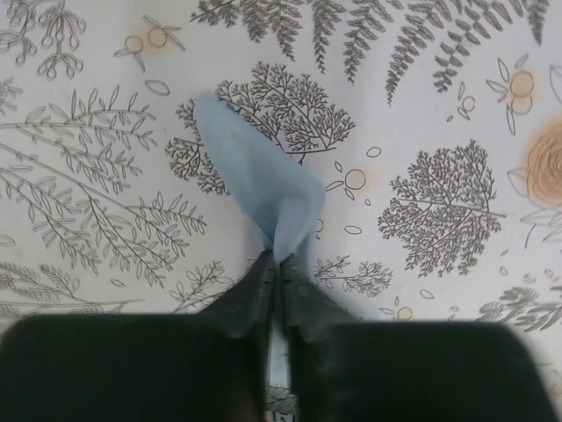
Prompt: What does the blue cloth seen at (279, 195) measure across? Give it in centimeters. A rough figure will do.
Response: 3 centimeters

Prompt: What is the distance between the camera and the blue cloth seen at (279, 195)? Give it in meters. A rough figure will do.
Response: 0.14 meters

